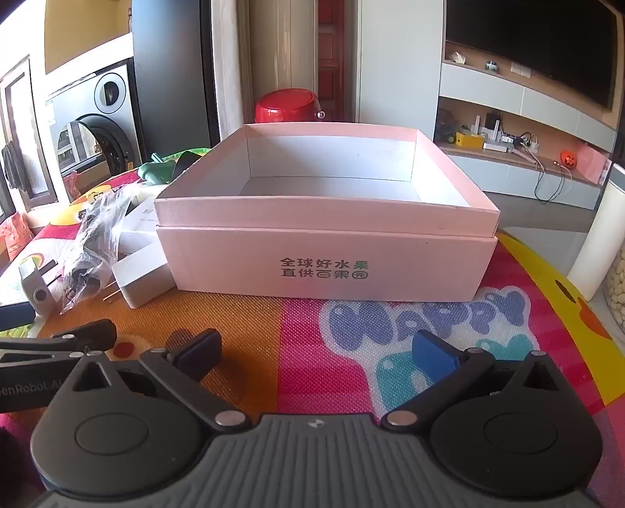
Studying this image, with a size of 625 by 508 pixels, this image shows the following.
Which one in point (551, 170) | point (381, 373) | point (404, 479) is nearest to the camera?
point (404, 479)

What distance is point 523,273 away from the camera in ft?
0.63

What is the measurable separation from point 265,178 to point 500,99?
1.67 metres

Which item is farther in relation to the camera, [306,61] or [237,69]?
[306,61]

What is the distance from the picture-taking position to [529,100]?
1.19m

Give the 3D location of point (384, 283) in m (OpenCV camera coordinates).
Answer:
(0.039, 0.011, 0.161)

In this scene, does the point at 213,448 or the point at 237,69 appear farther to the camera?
the point at 237,69

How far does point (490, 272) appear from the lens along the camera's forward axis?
19.3 cm

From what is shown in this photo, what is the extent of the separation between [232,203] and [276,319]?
70 mm

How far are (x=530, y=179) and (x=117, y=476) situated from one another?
2142 millimetres

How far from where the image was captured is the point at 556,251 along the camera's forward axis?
42.1 centimetres

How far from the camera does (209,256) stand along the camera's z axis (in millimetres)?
160

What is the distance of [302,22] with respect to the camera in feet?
3.15

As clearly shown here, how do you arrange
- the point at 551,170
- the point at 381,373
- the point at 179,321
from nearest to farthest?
the point at 381,373 → the point at 179,321 → the point at 551,170

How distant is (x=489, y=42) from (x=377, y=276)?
6.012 ft

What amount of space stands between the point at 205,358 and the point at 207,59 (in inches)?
43.58

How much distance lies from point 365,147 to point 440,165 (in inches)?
3.85

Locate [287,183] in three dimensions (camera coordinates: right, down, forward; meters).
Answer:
(-0.031, -0.088, 0.306)

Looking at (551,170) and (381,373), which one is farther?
(551,170)

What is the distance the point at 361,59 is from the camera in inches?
45.89

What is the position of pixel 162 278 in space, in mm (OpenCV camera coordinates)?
(-102, 9, 174)

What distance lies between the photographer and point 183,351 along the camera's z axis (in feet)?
0.31

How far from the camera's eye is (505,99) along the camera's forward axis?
1.22 m
